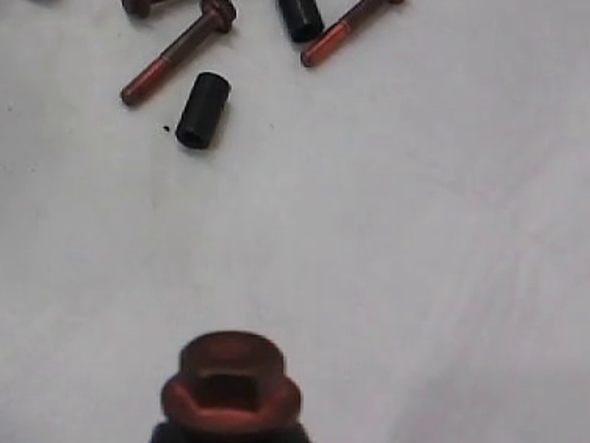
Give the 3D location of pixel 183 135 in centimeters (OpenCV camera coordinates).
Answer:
(-5.4, -4.2, 37.5)

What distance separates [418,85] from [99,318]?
0.210 metres

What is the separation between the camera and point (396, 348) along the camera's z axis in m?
0.365

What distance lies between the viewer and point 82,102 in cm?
38.2

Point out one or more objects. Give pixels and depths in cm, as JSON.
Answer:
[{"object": "white table", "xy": [529, 291], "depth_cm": 39.0}, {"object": "bolt", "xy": [230, 382], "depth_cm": 10.2}]

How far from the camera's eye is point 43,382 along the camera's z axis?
326mm

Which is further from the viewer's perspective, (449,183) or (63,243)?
(449,183)

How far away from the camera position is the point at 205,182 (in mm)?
378

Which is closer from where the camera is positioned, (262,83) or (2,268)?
(2,268)

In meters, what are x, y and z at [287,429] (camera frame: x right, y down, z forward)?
(-0.001, 0.030, 0.110)

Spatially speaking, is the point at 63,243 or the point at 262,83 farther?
the point at 262,83

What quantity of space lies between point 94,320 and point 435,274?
0.165 m

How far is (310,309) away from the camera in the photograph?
14.33 inches

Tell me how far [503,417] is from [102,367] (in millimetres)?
184

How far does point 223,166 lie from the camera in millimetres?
384

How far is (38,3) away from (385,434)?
0.910 feet

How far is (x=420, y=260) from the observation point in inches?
15.15

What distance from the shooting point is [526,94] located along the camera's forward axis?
1.430 feet
